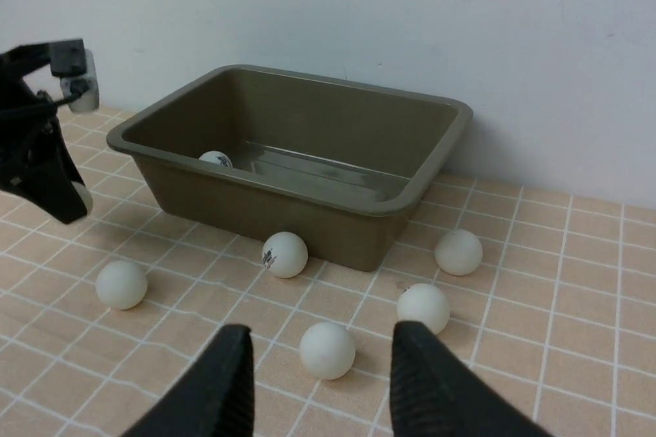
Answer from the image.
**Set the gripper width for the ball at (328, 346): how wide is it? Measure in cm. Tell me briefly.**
The real-world width of the ball at (328, 346) is close to 4.0 cm.

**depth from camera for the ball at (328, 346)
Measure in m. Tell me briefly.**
The range from the camera to the ball at (328, 346) is 0.414 m.

